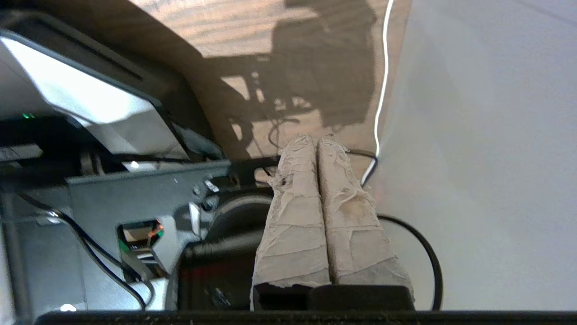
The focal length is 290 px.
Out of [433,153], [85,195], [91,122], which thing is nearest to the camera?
[85,195]

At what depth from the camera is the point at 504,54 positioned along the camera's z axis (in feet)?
1.257

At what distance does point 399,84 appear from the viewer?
0.685 meters

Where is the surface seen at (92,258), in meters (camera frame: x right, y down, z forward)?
(-0.183, 0.090, 0.271)

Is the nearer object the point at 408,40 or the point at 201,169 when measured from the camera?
the point at 201,169

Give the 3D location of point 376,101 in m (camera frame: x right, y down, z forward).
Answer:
(0.223, -0.154, 0.737)

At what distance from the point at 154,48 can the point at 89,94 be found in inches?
9.28

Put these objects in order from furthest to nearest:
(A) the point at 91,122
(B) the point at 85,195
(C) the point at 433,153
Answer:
(C) the point at 433,153 > (A) the point at 91,122 > (B) the point at 85,195

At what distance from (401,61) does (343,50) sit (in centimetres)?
14.1

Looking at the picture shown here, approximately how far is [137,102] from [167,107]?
40mm

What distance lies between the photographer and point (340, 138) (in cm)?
81.0

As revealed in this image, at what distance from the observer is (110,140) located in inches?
15.96

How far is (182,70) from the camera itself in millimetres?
589

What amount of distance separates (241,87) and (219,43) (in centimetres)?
10.2

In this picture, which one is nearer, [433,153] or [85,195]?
[85,195]

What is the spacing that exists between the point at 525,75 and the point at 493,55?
6.0 cm

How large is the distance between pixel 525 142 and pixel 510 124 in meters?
0.033

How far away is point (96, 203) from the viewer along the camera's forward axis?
26.7cm

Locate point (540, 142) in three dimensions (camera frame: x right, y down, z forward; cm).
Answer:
(30.8, -2.5, 35.2)

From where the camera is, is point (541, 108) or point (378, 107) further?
point (378, 107)

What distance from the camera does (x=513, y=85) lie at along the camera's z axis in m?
0.378

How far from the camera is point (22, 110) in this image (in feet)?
1.185

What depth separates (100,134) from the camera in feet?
1.305
